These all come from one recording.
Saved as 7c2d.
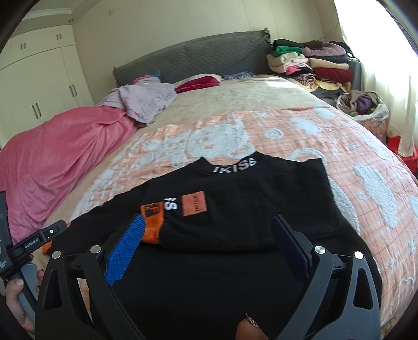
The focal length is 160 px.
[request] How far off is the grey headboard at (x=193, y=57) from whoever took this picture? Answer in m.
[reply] 1.618 m.
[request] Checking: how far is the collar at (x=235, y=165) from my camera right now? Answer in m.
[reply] 0.334 m.
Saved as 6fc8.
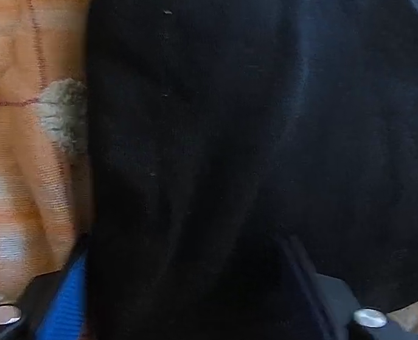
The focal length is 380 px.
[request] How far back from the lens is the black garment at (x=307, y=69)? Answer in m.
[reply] 0.127 m.
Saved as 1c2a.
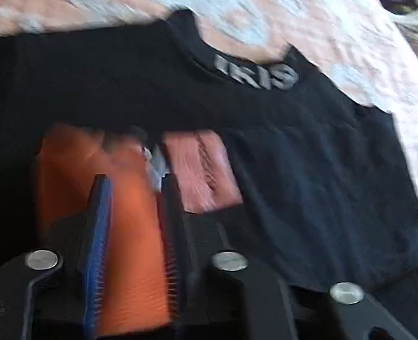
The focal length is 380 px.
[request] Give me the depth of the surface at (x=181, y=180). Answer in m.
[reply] 0.213 m.
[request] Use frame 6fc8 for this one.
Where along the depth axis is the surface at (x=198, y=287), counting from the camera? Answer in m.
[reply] 0.105 m.
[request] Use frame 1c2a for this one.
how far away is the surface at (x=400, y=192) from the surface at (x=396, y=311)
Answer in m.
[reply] 0.118 m.
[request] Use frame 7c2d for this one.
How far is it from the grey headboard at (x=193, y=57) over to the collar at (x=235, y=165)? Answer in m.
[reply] 1.911 m.
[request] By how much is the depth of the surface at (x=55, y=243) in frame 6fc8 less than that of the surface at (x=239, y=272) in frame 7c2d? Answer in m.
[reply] 0.071 m.
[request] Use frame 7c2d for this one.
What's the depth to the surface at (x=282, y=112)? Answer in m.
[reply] 0.571 m.
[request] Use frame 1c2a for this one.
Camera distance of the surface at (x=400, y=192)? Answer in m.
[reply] 0.343 m.
